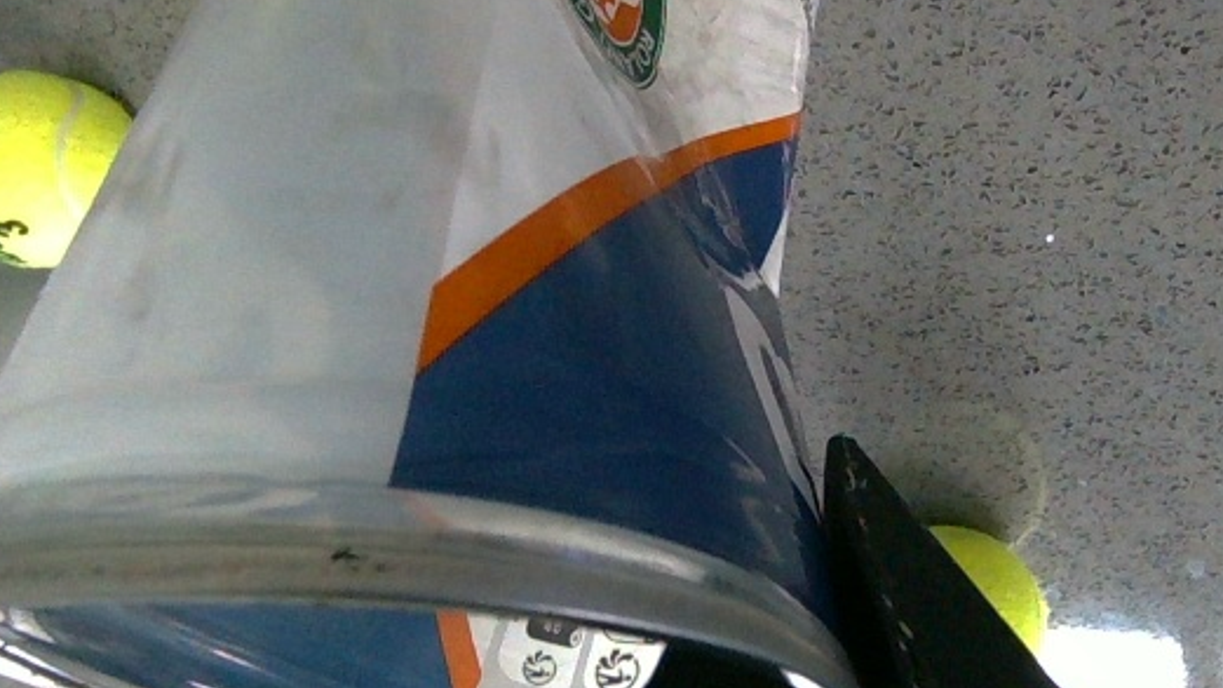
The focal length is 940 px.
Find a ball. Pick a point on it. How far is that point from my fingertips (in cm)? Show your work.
Where the fingertips would meet: pixel (796, 474), depth ≈ 10.2 cm
Ball: pixel (980, 555), depth ≈ 34.4 cm
Ahead = object depth - fingertip depth = 34.4 - 10.2 = 24.2 cm
Right of the fingertips ≈ 8.9 cm
Down from the fingertips ≈ 8.1 cm
Total distance = √(ahead² + right² + down²) = √(24.2² + 8.9² + 8.1²) = 27.0 cm
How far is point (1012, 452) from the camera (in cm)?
33.1
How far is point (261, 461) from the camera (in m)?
0.063
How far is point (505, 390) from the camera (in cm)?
6.6
